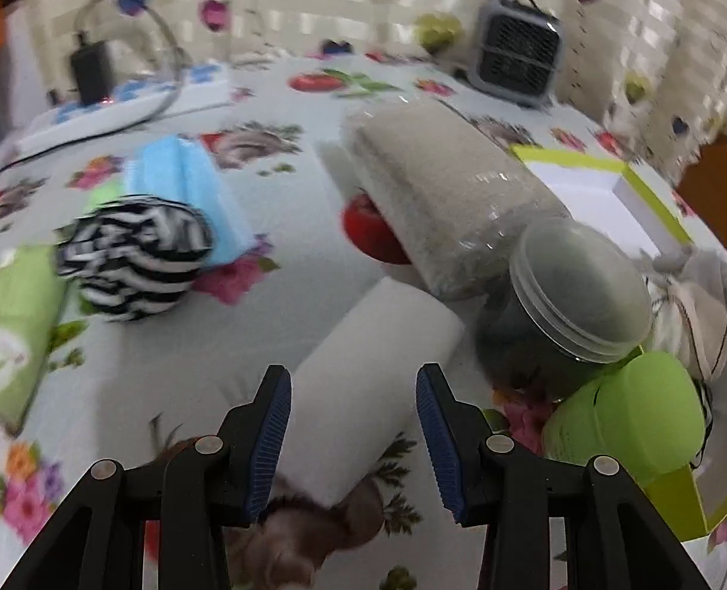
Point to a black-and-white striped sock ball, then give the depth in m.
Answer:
(139, 257), 0.139 m

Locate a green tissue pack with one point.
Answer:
(5, 334)

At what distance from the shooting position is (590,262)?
0.135 meters

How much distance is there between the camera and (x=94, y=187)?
22.2 cm

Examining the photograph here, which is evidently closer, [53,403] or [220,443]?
[220,443]

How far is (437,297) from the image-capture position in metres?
0.176

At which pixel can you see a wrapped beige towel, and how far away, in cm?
(442, 192), 15.8 cm

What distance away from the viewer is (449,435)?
0.278 feet

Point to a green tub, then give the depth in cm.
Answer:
(632,417), 9.3 cm

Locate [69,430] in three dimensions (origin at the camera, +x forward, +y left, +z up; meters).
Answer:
(0.121, 0.136, -0.065)

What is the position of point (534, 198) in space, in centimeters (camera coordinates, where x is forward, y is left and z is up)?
(14.8, -7.7, 4.2)

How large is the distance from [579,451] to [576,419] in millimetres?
13

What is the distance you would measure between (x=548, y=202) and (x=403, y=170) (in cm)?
7.3

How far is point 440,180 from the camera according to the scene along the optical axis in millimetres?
161

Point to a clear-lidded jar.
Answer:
(579, 293)

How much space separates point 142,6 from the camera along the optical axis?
0.887 feet

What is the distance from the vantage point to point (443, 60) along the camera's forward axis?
0.471 metres

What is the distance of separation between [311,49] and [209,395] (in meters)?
0.471

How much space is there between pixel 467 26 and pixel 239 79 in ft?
1.141

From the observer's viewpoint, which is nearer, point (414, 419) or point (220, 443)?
point (220, 443)

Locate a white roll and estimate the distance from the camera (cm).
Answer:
(377, 352), 14.8 cm

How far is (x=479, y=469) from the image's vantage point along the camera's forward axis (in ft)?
0.243

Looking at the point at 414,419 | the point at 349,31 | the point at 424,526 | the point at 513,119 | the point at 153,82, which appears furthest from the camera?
the point at 349,31
